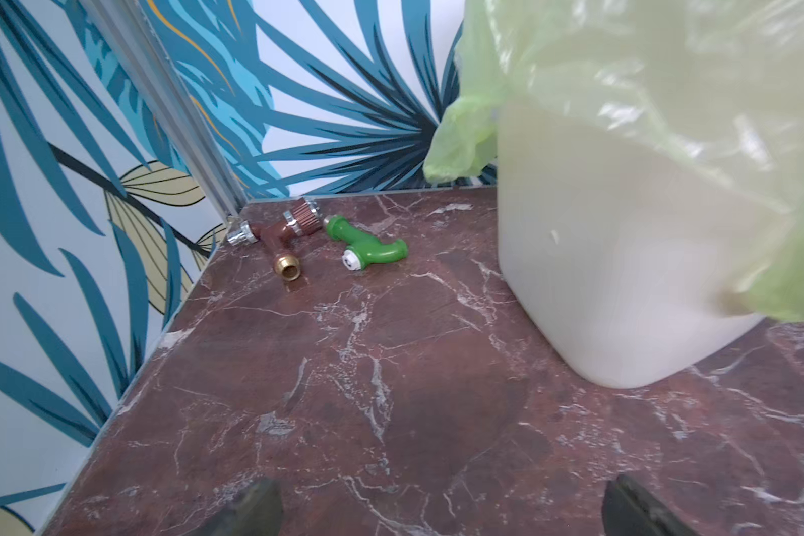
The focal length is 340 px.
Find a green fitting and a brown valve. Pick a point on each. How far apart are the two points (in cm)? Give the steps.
Green fitting: at (369, 249), depth ≈ 35.6 cm
Brown valve: at (280, 239), depth ≈ 38.2 cm
Difference in the image plane ≈ 10.8 cm
Depth difference = 38.2 − 35.6 = 2.6 cm
Straight-line distance = √(difference in the image plane² + depth difference²) = √(10.8² + 2.6²) = 11.1 cm
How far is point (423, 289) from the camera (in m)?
0.34
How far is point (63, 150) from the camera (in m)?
0.30
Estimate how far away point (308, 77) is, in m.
0.39
